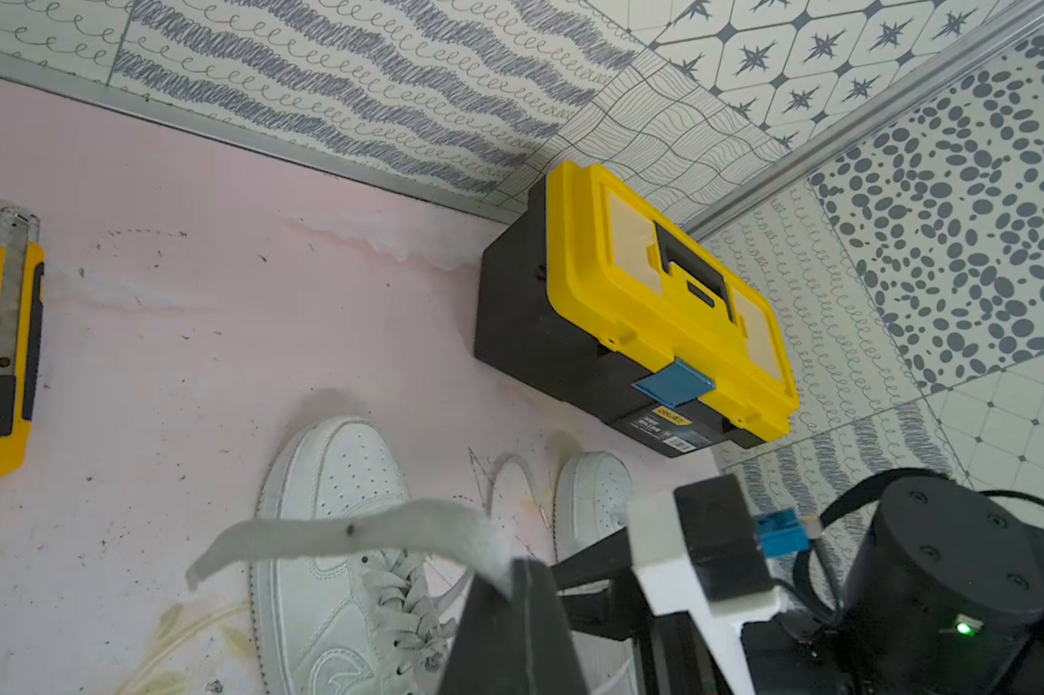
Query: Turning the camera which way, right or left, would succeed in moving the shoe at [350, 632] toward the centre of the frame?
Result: left
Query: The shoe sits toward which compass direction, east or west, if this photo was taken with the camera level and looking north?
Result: west
